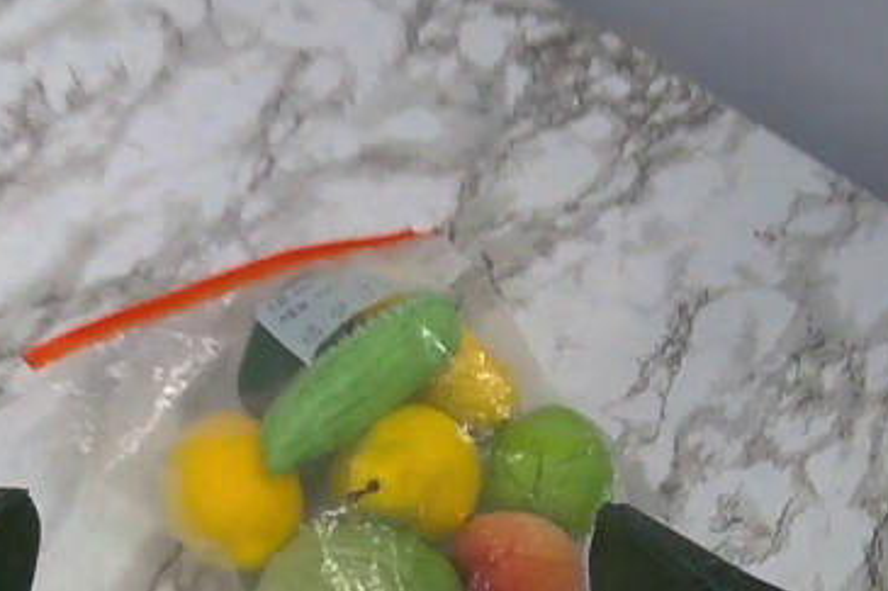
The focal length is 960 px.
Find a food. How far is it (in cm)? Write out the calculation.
Location: (388, 492)
Edge pixels: (367, 433), (473, 510)
Size in the image = √((473 − 367)² + (510 − 433)²) = 131 px
True size ≈ 6.4 cm
Depth = focal length × true size ÷ size in the image = 960 × 6.4 ÷ 131 = 46.9 cm
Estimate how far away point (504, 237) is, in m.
0.60
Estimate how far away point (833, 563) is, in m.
0.53
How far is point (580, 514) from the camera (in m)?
0.47
